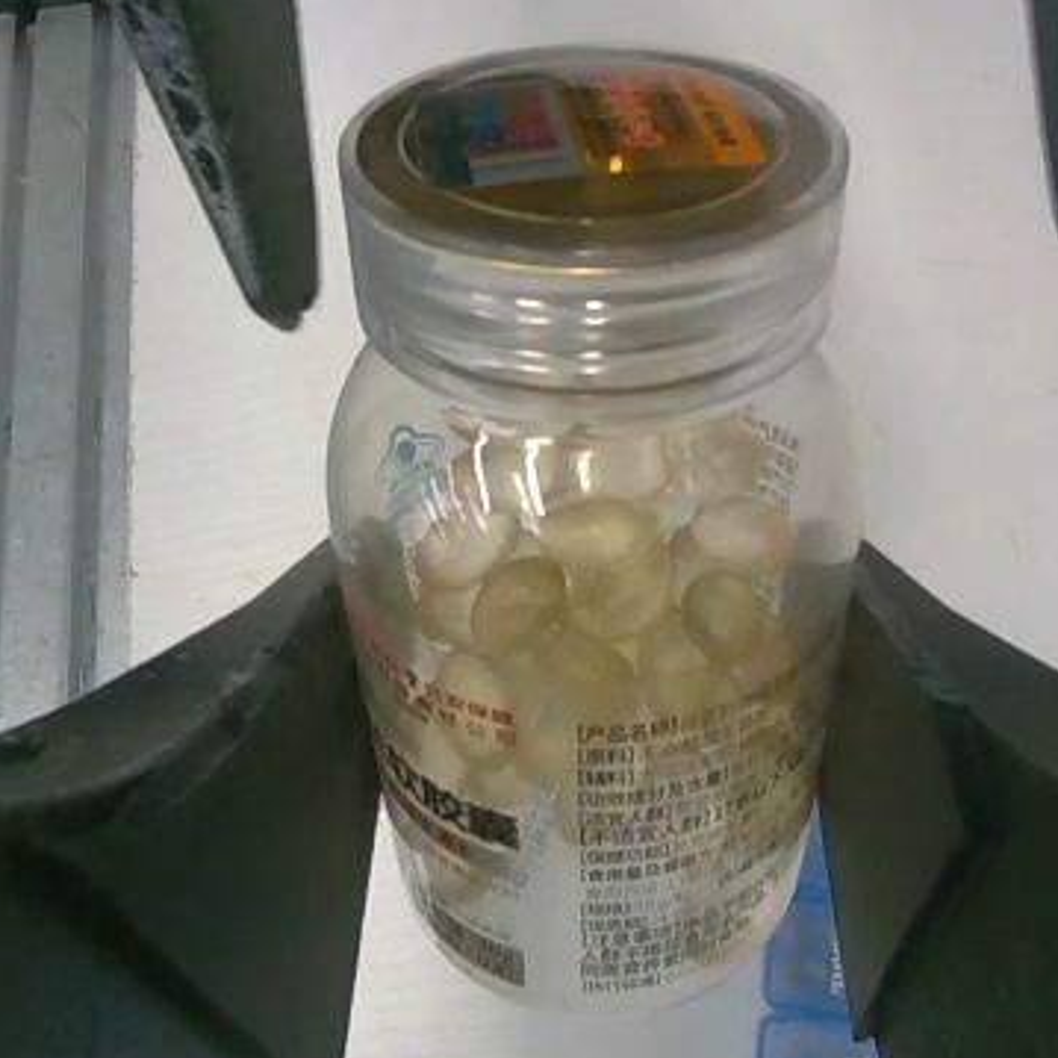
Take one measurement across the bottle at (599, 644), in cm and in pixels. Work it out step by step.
Real size ≈ 9.5 cm
Opposite edges: (575, 48), (615, 1011)
Size in the image = √((615 - 575)² + (1011 - 48)²) = 964 px
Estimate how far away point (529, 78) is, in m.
0.096
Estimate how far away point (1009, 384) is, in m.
0.364
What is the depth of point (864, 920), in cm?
11.1
